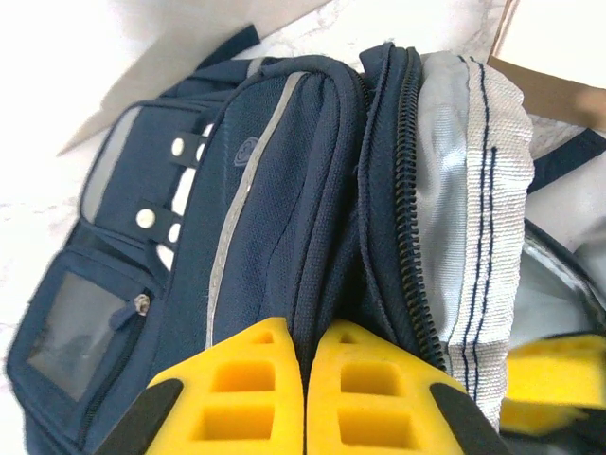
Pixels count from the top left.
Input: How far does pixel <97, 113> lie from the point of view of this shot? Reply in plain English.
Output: Looks like 0.405 m.
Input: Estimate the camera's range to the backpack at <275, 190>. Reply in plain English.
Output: I'd estimate 0.113 m.
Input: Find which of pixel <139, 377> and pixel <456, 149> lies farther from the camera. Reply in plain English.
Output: Farther: pixel <139, 377>
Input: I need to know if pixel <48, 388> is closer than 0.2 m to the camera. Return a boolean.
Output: false
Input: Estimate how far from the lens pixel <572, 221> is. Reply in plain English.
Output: The depth is 0.299 m.
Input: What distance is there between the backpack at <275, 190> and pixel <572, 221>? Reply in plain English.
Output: About 0.295 m.
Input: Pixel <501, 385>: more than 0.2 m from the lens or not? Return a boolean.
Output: false
